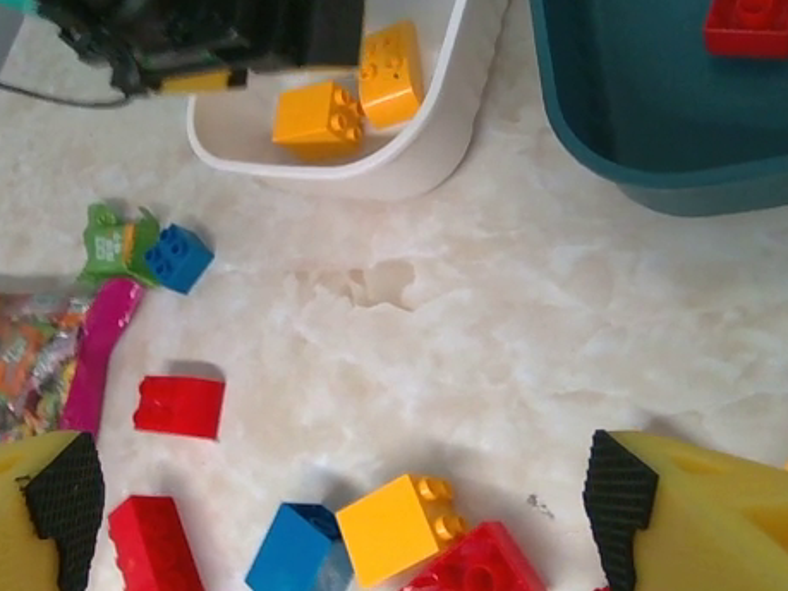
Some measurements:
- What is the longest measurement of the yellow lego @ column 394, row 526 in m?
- 0.049 metres
